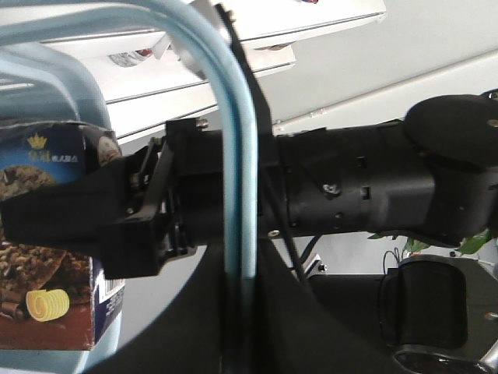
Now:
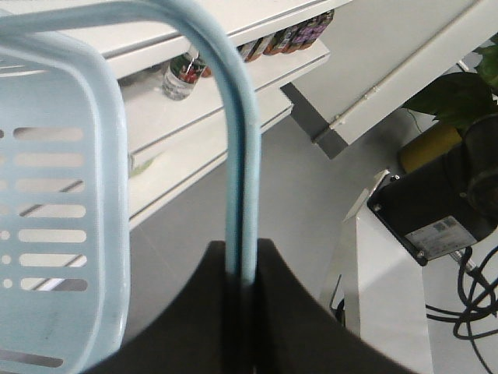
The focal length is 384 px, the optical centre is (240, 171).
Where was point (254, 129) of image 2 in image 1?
moved
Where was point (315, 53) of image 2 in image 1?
[282, 58]
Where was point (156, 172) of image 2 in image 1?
hidden
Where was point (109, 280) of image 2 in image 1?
out of view
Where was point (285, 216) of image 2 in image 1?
hidden
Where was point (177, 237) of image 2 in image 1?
hidden
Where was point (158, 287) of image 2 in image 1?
hidden
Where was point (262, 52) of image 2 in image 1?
hidden
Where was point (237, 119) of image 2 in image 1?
moved
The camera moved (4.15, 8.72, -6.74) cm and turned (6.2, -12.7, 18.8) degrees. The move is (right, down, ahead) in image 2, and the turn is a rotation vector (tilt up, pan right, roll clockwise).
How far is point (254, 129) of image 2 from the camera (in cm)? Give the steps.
Same point in image 1: it moved, so can't triangulate
Depth ~ 9.2 cm
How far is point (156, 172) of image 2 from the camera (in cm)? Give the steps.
Same point in image 1: hidden, so can't triangulate
Depth ~ 104.1 cm
